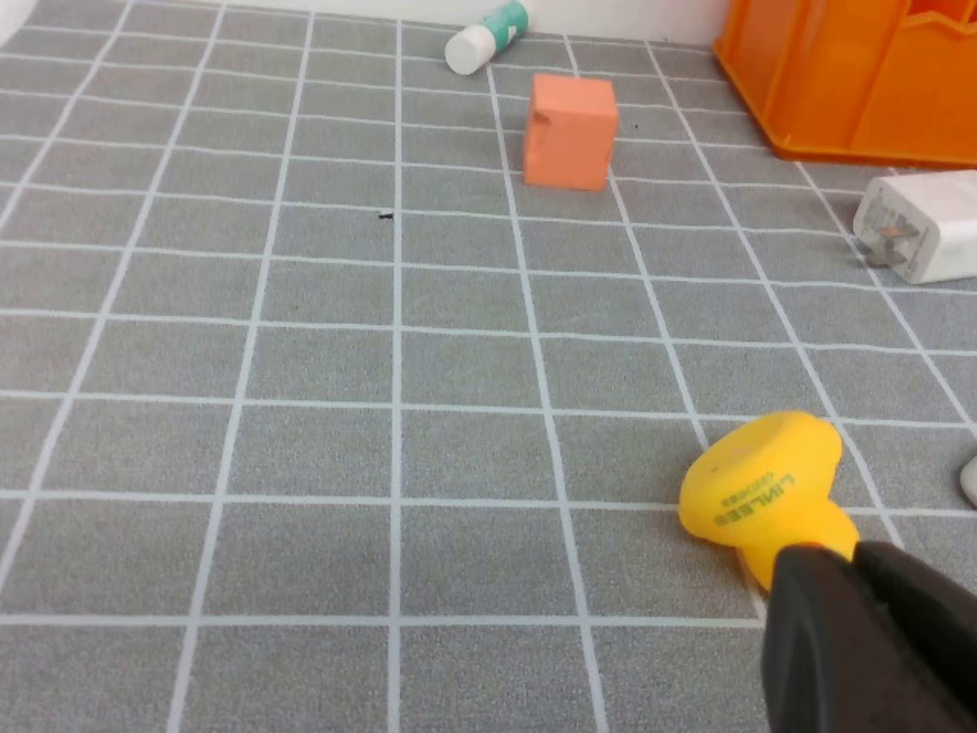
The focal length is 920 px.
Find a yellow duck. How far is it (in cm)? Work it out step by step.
Location: (764, 492)
Edges: (689, 533), (834, 477)
Size in pixels = √((834 - 689)² + (533 - 477)²) = 155 px
True size ≈ 4.1 cm
Distance from the camera = focal length · true size / size in pixels = 920 · 4.1 / 155 = 24.3 cm
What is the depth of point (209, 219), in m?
0.370
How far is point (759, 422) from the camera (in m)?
0.266
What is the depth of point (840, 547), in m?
0.243
